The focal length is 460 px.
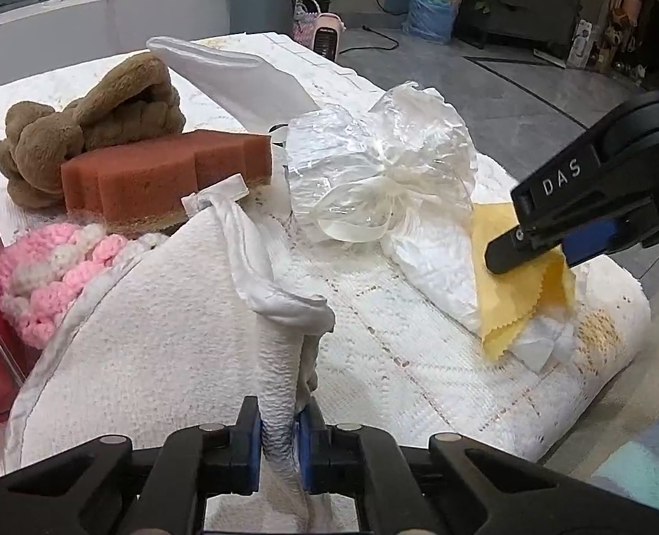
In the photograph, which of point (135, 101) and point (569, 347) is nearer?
point (569, 347)

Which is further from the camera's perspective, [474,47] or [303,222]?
[474,47]

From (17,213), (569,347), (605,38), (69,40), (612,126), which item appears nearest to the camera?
(612,126)

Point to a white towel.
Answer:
(161, 344)

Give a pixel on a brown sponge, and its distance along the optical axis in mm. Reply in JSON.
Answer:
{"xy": [161, 179], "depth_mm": 203}

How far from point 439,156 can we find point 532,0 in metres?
3.053

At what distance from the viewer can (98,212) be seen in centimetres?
20.5

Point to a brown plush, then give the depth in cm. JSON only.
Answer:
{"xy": [88, 130], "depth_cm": 24.1}

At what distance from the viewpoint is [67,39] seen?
126.9 cm

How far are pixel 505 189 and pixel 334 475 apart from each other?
1.065 feet

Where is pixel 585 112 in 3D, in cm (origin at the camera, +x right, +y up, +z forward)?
(134.9, 82.2, 200.8)

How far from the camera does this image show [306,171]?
22.8 cm

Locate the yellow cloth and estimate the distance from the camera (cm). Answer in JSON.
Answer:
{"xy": [521, 313], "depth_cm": 21.6}

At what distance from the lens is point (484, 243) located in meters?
0.246

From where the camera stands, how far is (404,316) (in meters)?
0.236

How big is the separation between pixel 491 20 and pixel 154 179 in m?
2.822

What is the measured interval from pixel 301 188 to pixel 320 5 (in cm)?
194.0

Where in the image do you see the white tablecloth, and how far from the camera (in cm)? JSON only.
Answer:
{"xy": [405, 356], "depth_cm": 21.8}

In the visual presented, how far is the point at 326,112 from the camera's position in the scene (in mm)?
246

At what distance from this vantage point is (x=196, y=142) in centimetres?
24.0

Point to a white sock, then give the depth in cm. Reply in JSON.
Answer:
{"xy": [234, 75], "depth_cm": 24.6}

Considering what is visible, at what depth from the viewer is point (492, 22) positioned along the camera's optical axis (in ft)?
7.776

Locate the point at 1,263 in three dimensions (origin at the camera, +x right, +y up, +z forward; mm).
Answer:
(-145, 4, 165)
